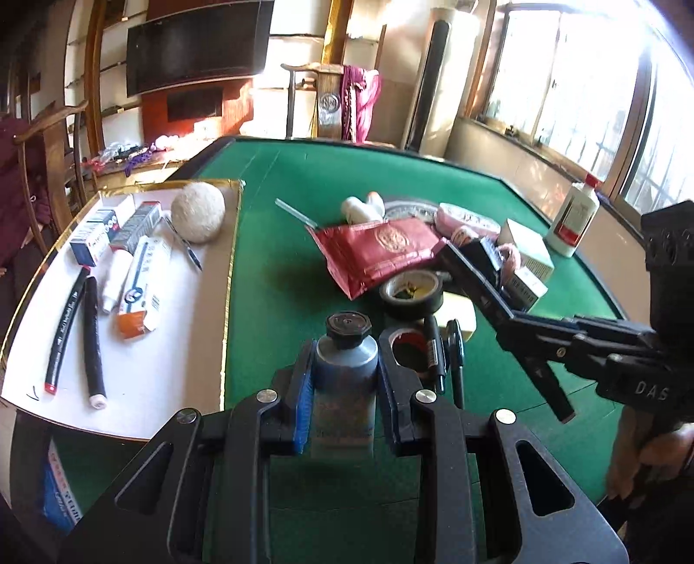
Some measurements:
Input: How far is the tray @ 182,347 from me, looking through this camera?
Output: 0.178 m
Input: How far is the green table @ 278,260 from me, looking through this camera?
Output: 0.278 m
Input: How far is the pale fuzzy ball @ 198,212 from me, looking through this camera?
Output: 0.237 m
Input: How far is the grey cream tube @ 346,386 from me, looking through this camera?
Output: 0.097 m
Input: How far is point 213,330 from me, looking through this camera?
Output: 0.196 m
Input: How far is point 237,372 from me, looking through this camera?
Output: 0.183 m
